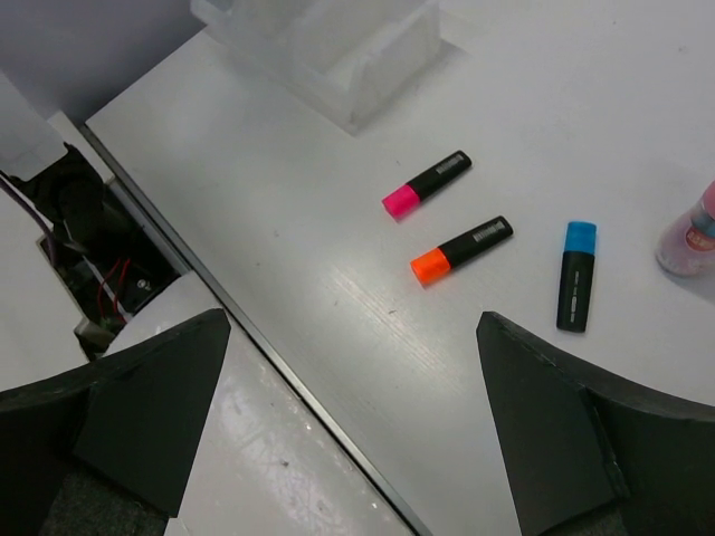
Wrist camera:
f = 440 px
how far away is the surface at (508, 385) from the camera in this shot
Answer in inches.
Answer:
Around 4.6 in.
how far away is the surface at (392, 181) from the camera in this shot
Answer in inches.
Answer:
Around 19.4 in.
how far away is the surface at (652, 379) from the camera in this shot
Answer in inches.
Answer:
Around 14.1 in.
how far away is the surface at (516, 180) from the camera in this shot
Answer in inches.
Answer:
Around 18.1 in.
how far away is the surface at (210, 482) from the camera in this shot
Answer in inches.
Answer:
Around 15.5 in.
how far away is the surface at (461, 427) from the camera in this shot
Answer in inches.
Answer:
Around 14.7 in.
